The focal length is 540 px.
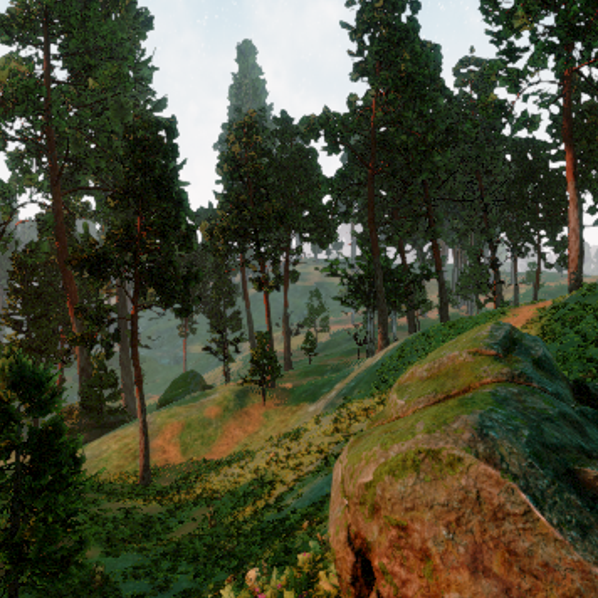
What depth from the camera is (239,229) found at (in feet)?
153

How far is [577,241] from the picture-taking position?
44.7m

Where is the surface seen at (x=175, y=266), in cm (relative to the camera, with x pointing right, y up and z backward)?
(-815, 223, -3481)

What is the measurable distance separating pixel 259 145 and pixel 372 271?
17.3m

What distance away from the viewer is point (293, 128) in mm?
62359

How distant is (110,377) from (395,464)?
5231cm

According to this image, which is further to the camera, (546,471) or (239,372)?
(239,372)

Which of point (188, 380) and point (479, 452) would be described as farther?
point (188, 380)

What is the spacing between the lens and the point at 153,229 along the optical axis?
108ft

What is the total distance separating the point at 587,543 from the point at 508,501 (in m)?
0.49

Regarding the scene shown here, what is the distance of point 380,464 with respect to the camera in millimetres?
4436

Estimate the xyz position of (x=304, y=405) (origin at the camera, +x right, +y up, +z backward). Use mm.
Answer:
(360, -8292, -42796)

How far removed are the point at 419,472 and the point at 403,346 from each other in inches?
1384

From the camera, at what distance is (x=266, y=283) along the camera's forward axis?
155 feet

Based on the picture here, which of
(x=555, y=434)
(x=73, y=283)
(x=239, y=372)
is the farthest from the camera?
(x=239, y=372)

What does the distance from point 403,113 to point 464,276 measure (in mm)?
31425

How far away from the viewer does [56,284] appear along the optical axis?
6328cm

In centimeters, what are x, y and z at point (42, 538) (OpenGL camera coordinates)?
(-652, -603, -1360)

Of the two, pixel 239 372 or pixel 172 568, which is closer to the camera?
pixel 172 568

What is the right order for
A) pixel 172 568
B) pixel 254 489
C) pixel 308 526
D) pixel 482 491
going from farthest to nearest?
1. pixel 254 489
2. pixel 172 568
3. pixel 308 526
4. pixel 482 491

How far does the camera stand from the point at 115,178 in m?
65.5

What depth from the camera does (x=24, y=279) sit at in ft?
195

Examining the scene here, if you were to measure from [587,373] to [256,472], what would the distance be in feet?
57.3
